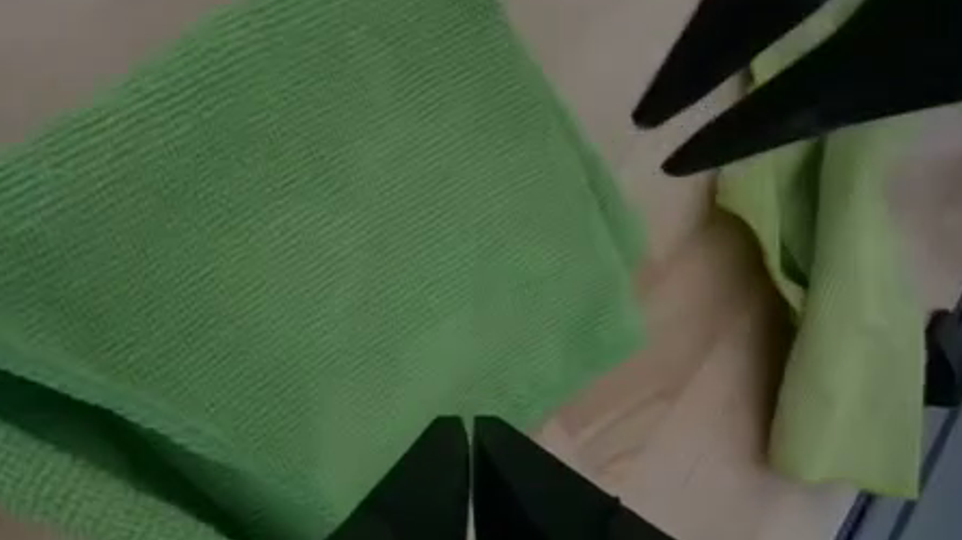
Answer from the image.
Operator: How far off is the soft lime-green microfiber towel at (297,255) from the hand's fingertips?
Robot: 8.8 cm
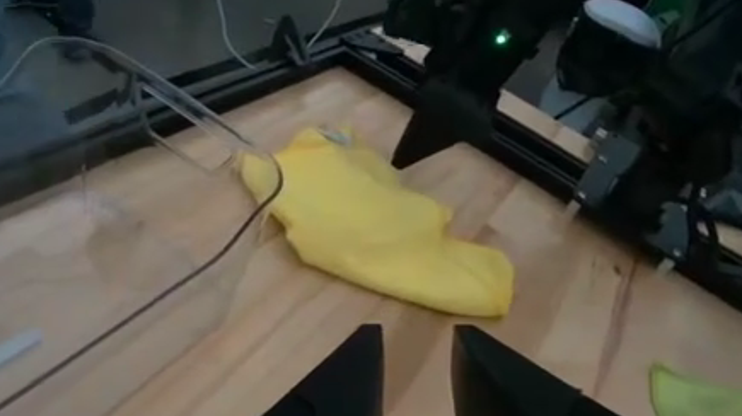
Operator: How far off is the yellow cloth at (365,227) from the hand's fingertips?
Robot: 31.2 cm
